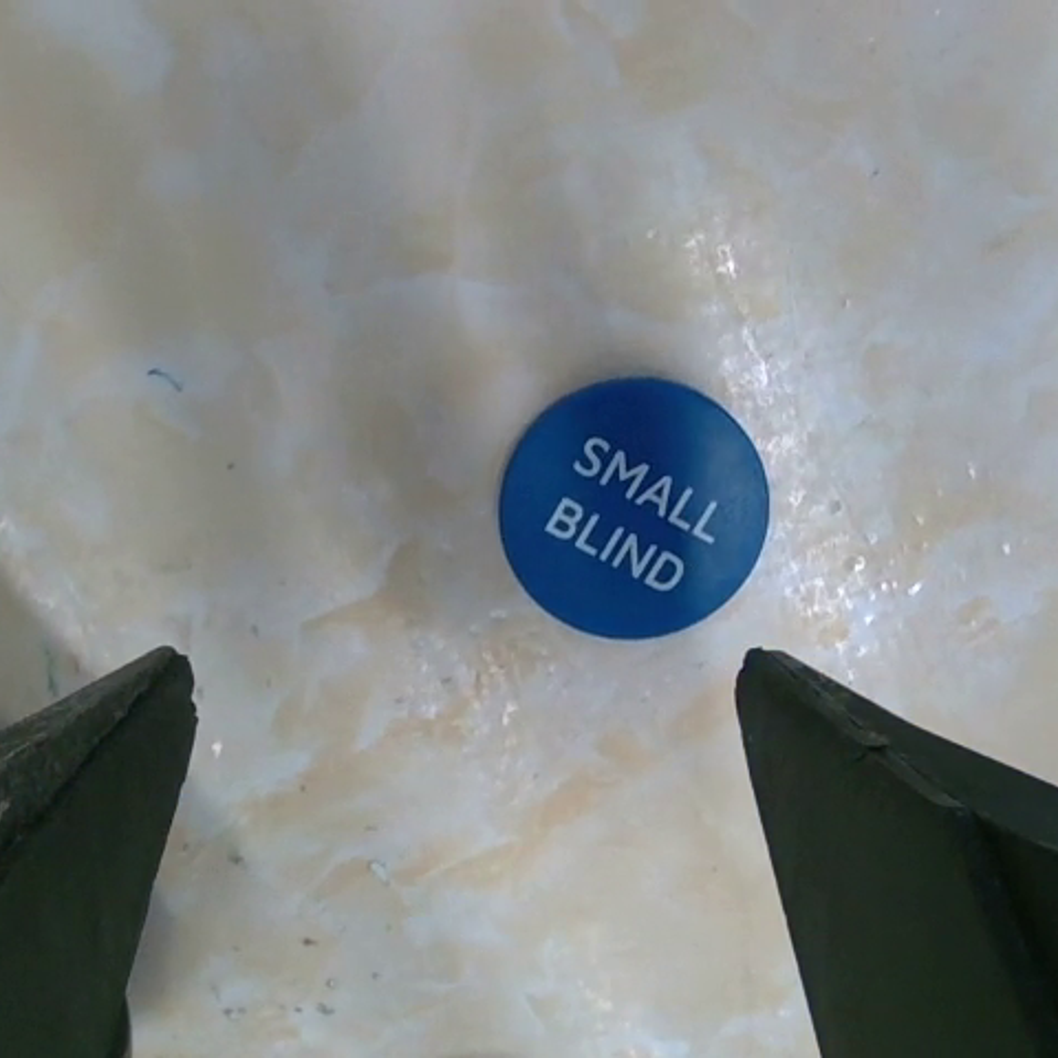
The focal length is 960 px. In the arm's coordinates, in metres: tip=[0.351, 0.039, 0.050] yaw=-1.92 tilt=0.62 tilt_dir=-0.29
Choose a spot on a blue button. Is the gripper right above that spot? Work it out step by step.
Blue button: pixel (635, 483)
Going straight down, the gripper lands at: (481, 599)
Gap right in the picture ≈ 0.028 m
Gap up in the picture ≈ 0.023 m
Picture right, in the arm's axes = (cos(yaw), sin(yaw)) = (cos(-1.92), sin(-1.92)) = (-0.342, -0.940)
Picture up, in the arm's axes = (-sin(yaw), cos(yaw)) = (0.940, -0.342)
Move = gap right × picture right + gap up × picture up = 0.028 × (-0.342, -0.940) + 0.023 × (0.940, -0.342) = (0.012, -0.034) m
Target = tip + move = (0.351, 0.039) + (0.012, -0.034) = (0.363, 0.005) m
Distance to move = √(0.012² + (-0.034)²) = 0.036 m
Lined up (within 0.02 m)? 0.036 ≥ 0.02, so no
